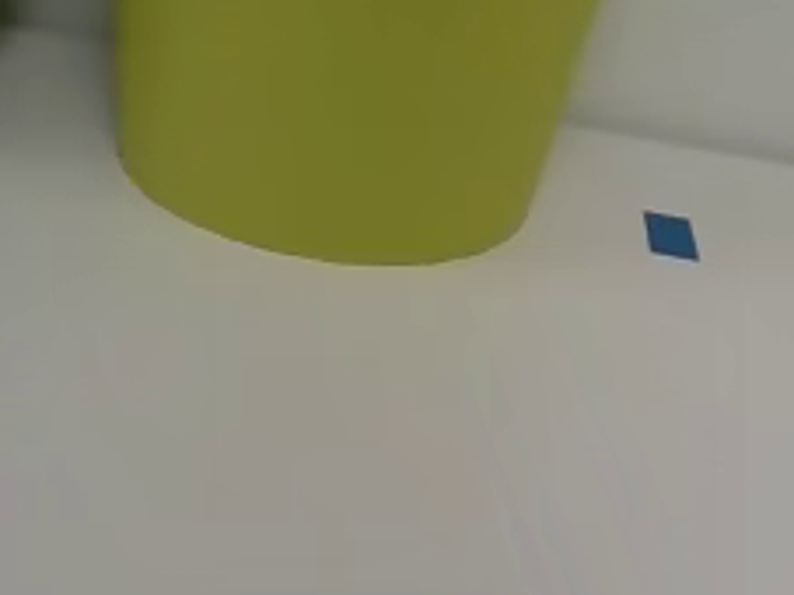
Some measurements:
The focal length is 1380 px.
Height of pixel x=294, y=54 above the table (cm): 7.0
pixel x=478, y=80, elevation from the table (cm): 6.8
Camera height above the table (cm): 20.9
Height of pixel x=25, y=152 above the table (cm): 0.0
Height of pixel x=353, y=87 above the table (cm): 6.3
